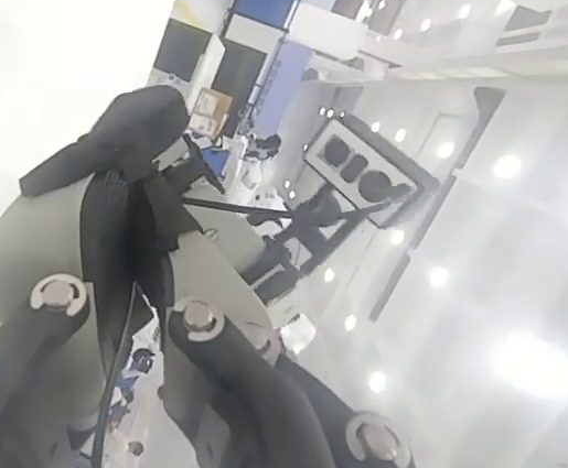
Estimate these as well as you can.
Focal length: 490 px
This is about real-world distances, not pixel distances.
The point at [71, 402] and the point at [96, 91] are 51 cm apart.
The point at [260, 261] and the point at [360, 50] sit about 669 cm from each other.
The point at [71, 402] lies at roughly 9 cm from the camera.
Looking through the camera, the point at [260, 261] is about 24 cm away.
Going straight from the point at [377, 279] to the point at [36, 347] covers 641 cm.
